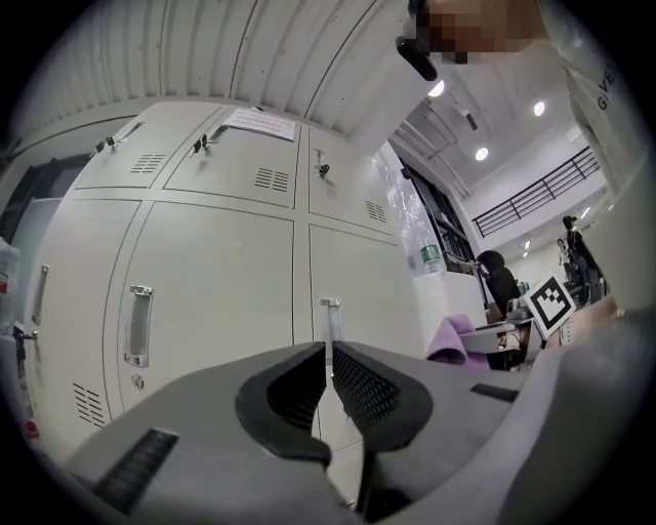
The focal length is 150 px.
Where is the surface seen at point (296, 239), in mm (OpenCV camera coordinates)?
(-57, -44, 279)

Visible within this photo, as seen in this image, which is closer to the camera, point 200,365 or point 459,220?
point 200,365

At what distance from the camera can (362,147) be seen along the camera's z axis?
1.262 m

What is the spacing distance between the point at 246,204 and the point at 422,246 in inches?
22.90

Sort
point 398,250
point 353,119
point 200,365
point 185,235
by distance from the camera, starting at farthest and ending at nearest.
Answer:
point 353,119 > point 398,250 > point 185,235 > point 200,365

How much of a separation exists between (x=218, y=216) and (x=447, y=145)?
5223 millimetres

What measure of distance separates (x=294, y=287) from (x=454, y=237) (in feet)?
13.929

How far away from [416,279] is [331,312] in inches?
12.33

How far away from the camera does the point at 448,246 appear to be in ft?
9.618

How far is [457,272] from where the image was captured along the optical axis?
1.631 m

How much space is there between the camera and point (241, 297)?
203 millimetres

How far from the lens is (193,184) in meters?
0.218

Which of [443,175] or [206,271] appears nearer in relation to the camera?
[206,271]

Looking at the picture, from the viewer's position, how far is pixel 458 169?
11.252 feet

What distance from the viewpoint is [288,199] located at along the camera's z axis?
0.995ft

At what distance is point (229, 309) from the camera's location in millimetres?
190

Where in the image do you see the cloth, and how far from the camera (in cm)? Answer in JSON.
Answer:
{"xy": [456, 338], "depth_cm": 17.0}

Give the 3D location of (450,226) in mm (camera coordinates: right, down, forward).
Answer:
(2856, -865, 3015)
